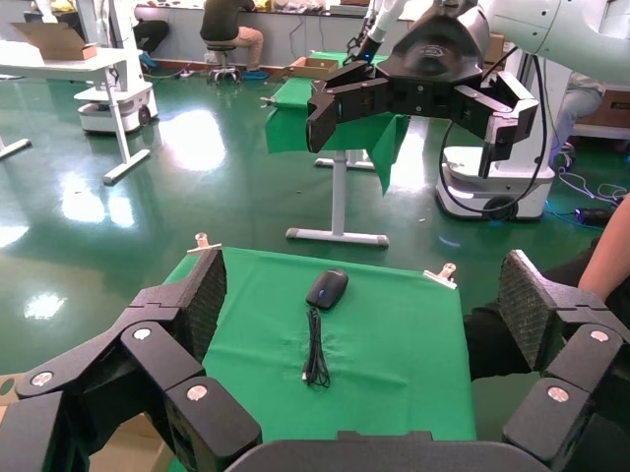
[request] How far off is point 75,265 from point 539,258 (m)?
[reply] Approx. 2.19 metres.
[request] So which is further, point 539,258 or point 190,48?
[reply] Point 190,48.
[request] How far off is point 594,324 from whoever took this picture (m)?
[reply] Approx. 0.11 metres.
[request] How much is the distance from point 181,234 to point 190,48 (m)?
[reply] Approx. 3.42 metres.
[request] the depth at point 47,334 (m)?
[reply] Approx. 1.63 metres.
